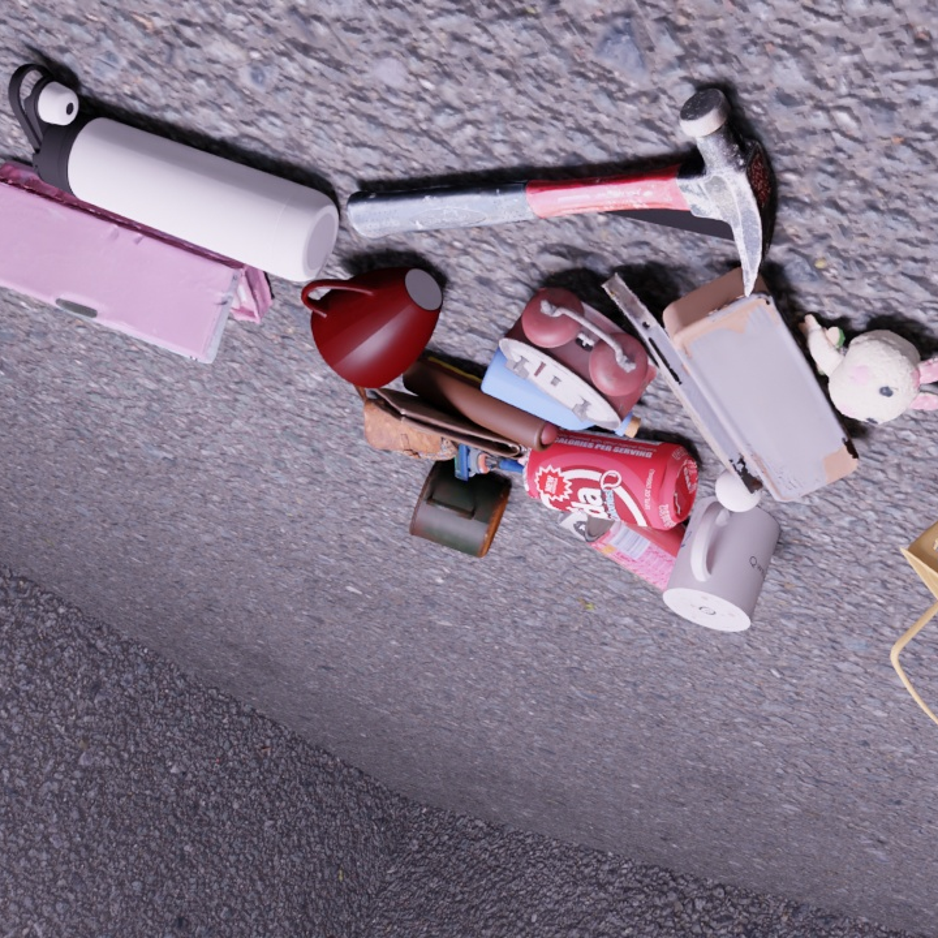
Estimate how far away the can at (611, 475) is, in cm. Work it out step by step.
Edges: (525, 463), (696, 492)
Actual size across the line of sight ≈ 15.3 cm
Size in pixels = √((696 − 525)² + (492 − 463)²) = 173 px
Focal length ≈ 1200 px
Distance from the camera = focal length × actual size / size in pixels = 1200 × 15.3 / 173 = 106.1 cm
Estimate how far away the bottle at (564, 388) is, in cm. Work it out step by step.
Edges: (490, 362), (636, 429)
Actual size across the line of sight ≈ 13.2 cm
Size in pixels = √((636 − 490)² + (429 − 362)²) = 161 px
Distance from the camera = focal length × actual size / size in pixels = 1200 × 13.2 / 161 = 98.4 cm
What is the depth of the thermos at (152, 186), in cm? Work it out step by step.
Edges: (7, 97), (334, 246)
Actual size across the line of sight ≈ 26.4 cm
Size in pixels = √((334 − 7)² + (246 − 97)²) = 359 px
Distance from the camera = focal length × actual size / size in pixels = 1200 × 26.4 / 359 = 88.2 cm
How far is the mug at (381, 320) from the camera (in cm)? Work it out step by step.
Edges: (301, 299), (443, 299)
Actual size across the line of sight ≈ 11.1 cm
Size in pixels = 443 − 301 = 142 px
Distance from the camera = focal length × actual size / size in pixels = 1200 × 11.1 / 142 = 93.8 cm
